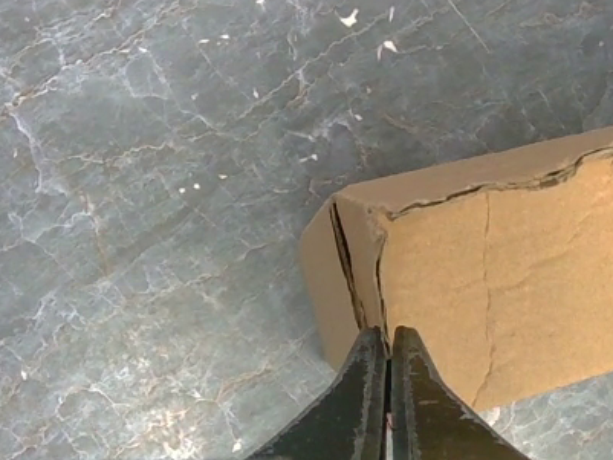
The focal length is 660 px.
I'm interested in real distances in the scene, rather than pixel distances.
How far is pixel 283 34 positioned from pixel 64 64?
10.7cm

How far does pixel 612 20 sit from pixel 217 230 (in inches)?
9.82

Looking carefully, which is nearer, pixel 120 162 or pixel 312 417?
pixel 312 417

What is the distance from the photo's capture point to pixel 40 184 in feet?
1.112

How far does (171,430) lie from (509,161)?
230mm

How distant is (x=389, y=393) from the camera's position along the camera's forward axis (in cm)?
10.7

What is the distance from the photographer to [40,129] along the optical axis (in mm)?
340

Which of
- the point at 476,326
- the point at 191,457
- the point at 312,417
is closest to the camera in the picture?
the point at 312,417

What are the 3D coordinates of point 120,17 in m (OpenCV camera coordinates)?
(-0.090, -0.104, 0.346)

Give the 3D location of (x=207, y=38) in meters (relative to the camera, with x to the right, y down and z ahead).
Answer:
(-0.048, -0.096, 0.348)

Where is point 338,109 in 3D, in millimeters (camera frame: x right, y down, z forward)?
(18, -63, 349)

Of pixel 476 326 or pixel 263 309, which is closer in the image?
pixel 476 326

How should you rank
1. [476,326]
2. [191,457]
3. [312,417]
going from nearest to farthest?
[312,417]
[476,326]
[191,457]

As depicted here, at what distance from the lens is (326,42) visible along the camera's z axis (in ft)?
1.152

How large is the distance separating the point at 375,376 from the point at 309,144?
0.815 ft

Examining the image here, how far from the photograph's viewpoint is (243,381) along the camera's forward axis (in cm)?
33.8

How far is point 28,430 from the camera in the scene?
1.088 ft

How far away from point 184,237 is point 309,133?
82mm

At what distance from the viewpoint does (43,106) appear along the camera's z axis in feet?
1.120

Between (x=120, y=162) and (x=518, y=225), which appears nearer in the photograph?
(x=518, y=225)

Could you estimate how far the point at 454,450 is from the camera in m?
0.077

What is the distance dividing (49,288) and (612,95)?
1.032ft

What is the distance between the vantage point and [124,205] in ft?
1.117
